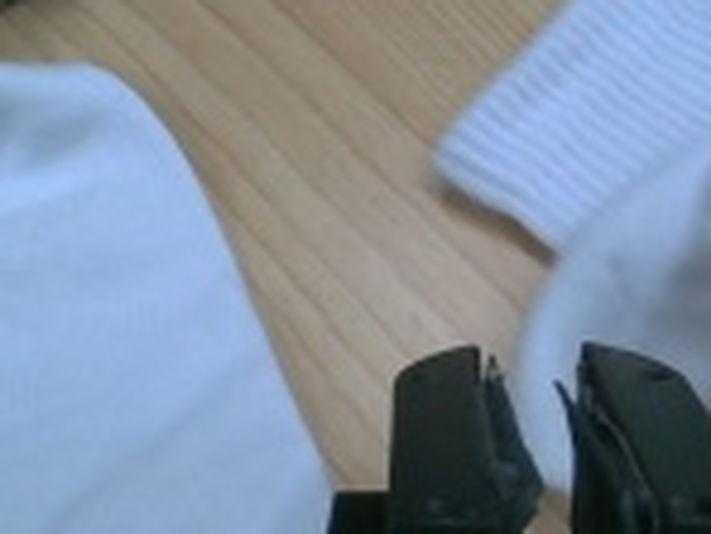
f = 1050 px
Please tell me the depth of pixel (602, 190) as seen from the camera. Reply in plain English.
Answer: In this image, the depth of pixel (602, 190) is roughly 0.185 meters.
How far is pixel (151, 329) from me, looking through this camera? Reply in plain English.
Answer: The range from the camera to pixel (151, 329) is 0.190 meters.
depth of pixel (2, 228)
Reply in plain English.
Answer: The range from the camera to pixel (2, 228) is 0.207 meters.
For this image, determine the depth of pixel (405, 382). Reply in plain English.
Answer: Pixel (405, 382) appears at a camera distance of 0.099 meters.
